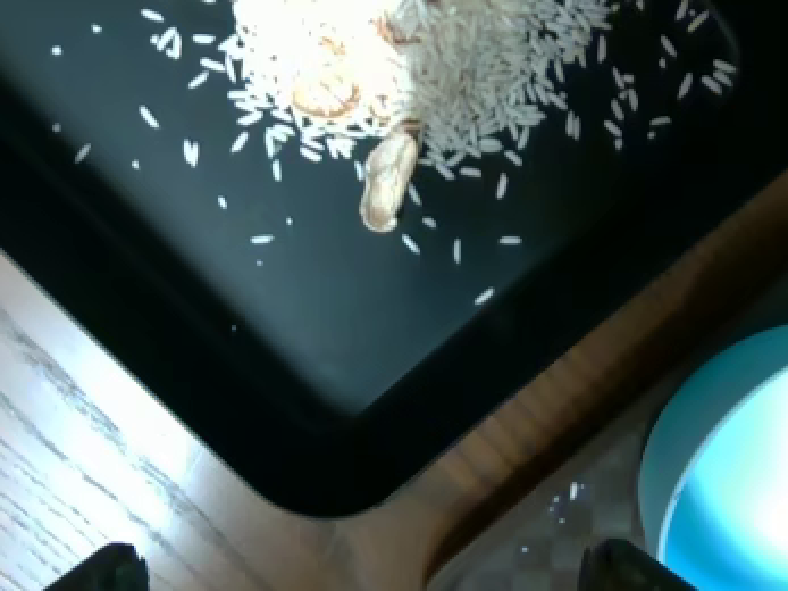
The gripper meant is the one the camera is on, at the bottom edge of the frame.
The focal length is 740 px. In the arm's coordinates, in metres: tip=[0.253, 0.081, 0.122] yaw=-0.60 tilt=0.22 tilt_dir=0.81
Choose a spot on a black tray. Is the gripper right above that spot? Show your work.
Black tray: pixel (325, 360)
Spot straight below the gripper: (342, 326)
Error right in the image ≈ -0.005 m
Error up in the image ≈ -0.011 m
Image right, in the arm's axes = (cos(yaw), sin(yaw)) = (cos(-0.60), sin(-0.60)) = (0.825, -0.565)
Image up, in the arm's axes = (-sin(yaw), cos(yaw)) = (0.565, 0.825)
Move = error right × image right + error up × image up = -0.005 × (0.825, -0.565) + (-0.011) × (0.565, 0.825) = (-0.010, -0.006) m
Goal = tip + move = (0.253, 0.081) + (-0.010, -0.006) = (0.243, 0.075) m
Length of the move = √((-0.010)² + (-0.006)²) = 0.012 m
Lined up (within 0.02 m)? 0.012 < 0.02, so yes
